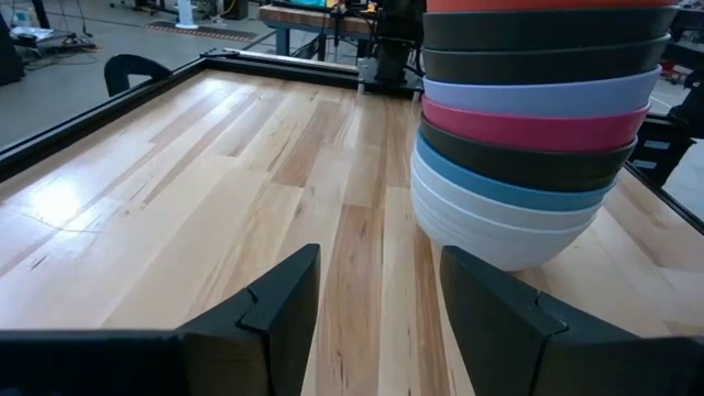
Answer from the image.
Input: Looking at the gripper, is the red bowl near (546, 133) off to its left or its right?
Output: Right.
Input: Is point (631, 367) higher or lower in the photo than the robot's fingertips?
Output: Lower.
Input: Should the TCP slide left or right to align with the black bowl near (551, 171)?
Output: Right.
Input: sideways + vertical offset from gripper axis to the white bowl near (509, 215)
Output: 8.6 cm to the right, 2.8 cm down.
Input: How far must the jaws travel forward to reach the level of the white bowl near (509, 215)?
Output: Approximately 10.9 cm.
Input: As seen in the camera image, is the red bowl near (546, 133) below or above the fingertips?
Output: Above.
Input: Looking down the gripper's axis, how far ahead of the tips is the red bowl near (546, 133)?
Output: Approximately 10.7 cm.
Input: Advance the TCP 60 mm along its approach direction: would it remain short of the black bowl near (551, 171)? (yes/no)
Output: Yes.
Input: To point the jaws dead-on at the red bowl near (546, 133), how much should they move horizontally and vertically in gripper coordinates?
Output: 9.9 cm to the right, 2.3 cm up.
